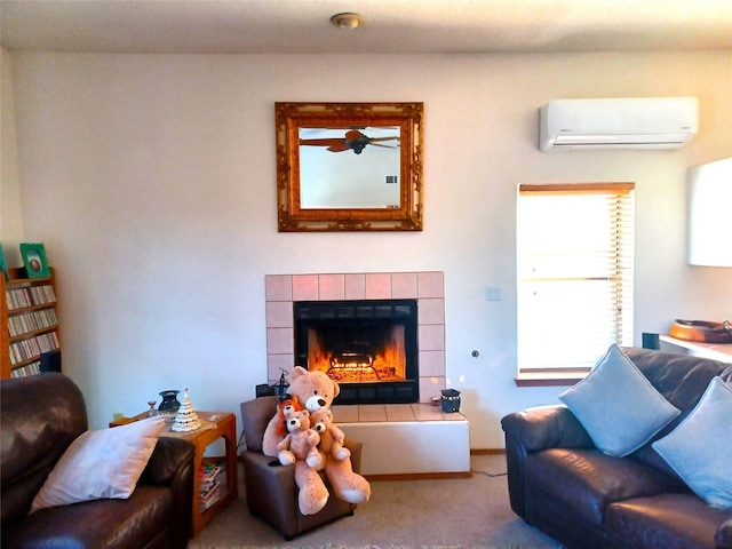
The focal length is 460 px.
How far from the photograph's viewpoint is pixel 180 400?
3199mm

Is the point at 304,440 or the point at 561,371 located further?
the point at 561,371

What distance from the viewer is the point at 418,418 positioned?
299 centimetres

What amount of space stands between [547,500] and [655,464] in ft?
1.74

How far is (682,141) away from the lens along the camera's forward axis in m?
3.10

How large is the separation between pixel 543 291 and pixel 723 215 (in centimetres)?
119

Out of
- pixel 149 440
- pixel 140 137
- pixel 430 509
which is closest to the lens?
pixel 149 440

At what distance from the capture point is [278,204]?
3188mm

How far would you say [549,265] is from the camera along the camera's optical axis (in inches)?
134

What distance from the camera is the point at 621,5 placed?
2564mm

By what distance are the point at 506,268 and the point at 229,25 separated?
236cm

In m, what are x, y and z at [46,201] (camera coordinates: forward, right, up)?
(3.15, -2.18, 0.49)

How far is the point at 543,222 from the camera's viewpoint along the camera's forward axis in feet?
11.0

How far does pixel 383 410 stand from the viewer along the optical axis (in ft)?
10.3

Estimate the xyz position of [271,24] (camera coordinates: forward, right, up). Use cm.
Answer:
(273, -56, 147)

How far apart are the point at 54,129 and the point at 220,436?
7.68ft

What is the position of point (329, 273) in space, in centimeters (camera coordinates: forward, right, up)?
(324, -25, 0)

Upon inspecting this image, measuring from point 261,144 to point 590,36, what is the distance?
2252 mm

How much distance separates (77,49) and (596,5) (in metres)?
3.22

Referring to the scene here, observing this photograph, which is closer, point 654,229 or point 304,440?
point 304,440

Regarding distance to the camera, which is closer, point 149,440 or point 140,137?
point 149,440

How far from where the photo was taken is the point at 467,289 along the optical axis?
328 centimetres

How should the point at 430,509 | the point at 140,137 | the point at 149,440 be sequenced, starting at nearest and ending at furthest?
the point at 149,440 → the point at 430,509 → the point at 140,137
